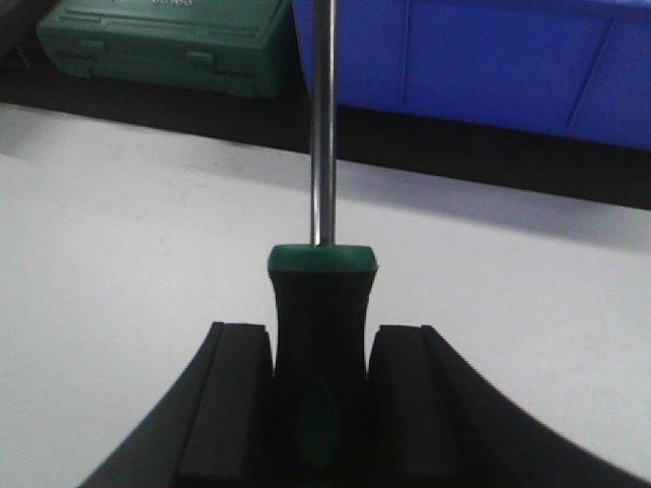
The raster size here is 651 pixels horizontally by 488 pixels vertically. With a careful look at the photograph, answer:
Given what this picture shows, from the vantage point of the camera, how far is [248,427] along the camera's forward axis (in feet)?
0.243

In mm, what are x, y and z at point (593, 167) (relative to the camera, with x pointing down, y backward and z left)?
(-66, -577, -306)

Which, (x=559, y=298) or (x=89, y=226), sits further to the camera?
(x=89, y=226)

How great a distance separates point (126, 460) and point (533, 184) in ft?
1.940

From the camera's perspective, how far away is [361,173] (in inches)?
24.89

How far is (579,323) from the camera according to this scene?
0.487 metres

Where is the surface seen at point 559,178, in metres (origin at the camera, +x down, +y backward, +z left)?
(-0.054, -0.583, -0.271)

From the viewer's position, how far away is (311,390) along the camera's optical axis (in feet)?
0.320

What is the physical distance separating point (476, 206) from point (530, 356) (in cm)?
18.4

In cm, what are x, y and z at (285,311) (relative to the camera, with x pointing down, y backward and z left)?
(1.7, -10.1, 0.8)

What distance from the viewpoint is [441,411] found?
82 millimetres

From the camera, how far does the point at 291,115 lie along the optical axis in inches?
26.05

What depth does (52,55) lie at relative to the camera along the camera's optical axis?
70.2 centimetres

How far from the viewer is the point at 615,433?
424 millimetres

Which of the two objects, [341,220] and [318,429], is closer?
[318,429]

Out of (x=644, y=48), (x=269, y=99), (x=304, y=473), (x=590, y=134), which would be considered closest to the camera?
(x=304, y=473)

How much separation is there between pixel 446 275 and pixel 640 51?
0.280m

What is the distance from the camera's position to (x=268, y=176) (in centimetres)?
63.9

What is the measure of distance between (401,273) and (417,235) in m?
0.056

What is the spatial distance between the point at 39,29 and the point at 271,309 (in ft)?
1.658

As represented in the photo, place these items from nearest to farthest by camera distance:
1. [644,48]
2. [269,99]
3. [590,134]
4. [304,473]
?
1. [304,473]
2. [644,48]
3. [590,134]
4. [269,99]

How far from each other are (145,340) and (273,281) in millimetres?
449

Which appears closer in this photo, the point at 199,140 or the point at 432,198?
the point at 432,198
